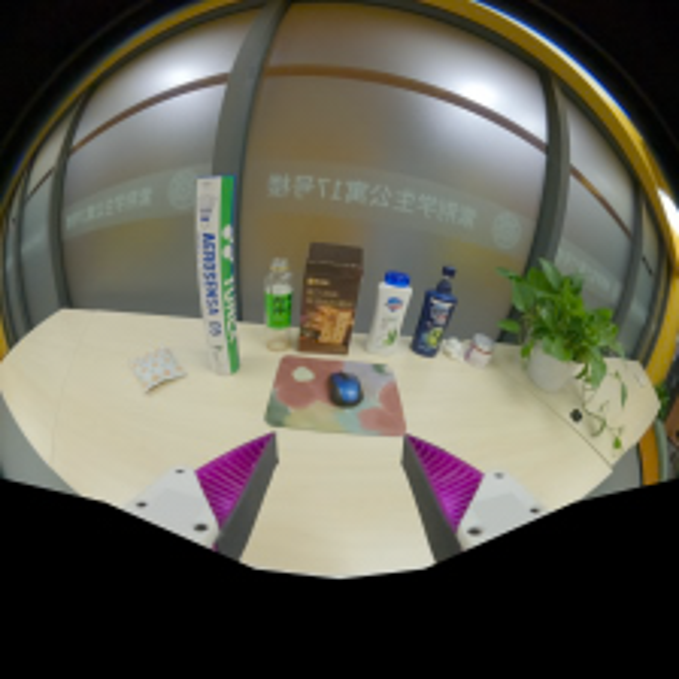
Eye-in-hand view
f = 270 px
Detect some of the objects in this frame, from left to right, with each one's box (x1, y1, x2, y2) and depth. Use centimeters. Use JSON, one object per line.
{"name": "white tissue packet", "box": [130, 349, 185, 391], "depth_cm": 47.3}
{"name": "shuttlecock tube", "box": [197, 176, 239, 376], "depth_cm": 32.9}
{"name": "colorful mouse pad", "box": [264, 355, 406, 436], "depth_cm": 49.5}
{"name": "clear plastic bottle", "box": [264, 258, 294, 352], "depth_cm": 53.0}
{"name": "brown cardboard box", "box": [297, 242, 364, 355], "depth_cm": 52.8}
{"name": "blue computer mouse", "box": [327, 373, 364, 406], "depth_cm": 48.6}
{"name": "white bottle blue cap", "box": [385, 270, 409, 288], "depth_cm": 56.1}
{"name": "dark blue bottle", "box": [412, 267, 458, 358], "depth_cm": 59.6}
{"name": "small white jar", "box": [464, 333, 494, 367], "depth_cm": 63.4}

